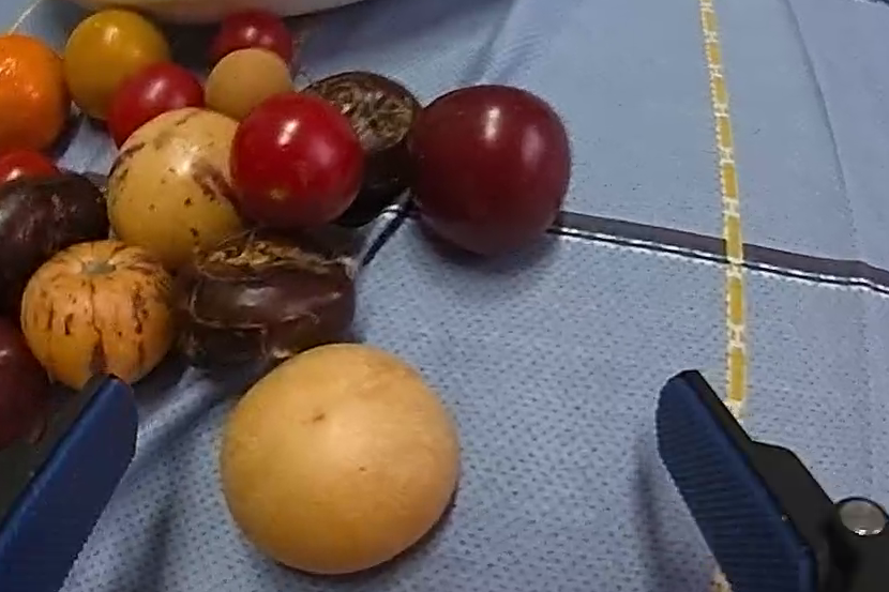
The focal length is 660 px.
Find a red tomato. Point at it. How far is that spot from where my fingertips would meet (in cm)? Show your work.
Where the fingertips would meet: pixel (400, 379), depth ≈ 12.9 cm
Red tomato: pixel (295, 148), depth ≈ 14.1 cm
Ahead = object depth − fingertip depth = 14.1 − 12.9 = 1.2 cm
Right of the fingertips ≈ -2.3 cm
Down from the fingertips ≈ -4.7 cm
Distance = √(ahead² + right² + down²) = √(1.2² + (-2.3)² + (-4.7)²) = 5.4 cm
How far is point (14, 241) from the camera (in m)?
0.14
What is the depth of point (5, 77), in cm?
18.6
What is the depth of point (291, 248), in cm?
14.2
